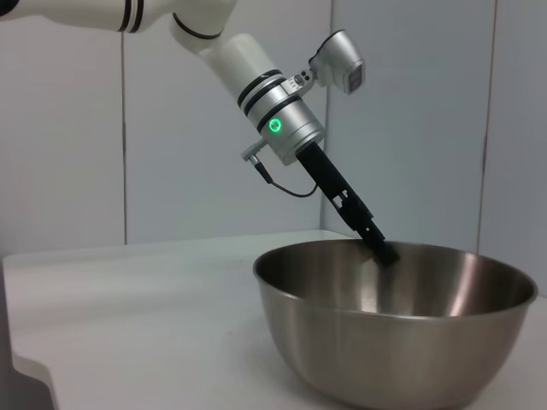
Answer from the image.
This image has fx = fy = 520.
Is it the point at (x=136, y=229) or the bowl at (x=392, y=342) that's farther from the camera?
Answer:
point at (x=136, y=229)
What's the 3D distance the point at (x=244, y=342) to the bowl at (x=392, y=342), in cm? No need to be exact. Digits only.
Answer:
19
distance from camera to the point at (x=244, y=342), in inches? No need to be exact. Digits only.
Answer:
19
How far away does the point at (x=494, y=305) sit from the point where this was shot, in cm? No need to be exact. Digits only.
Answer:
44
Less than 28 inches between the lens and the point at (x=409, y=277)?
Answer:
Yes
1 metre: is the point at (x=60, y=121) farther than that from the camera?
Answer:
No
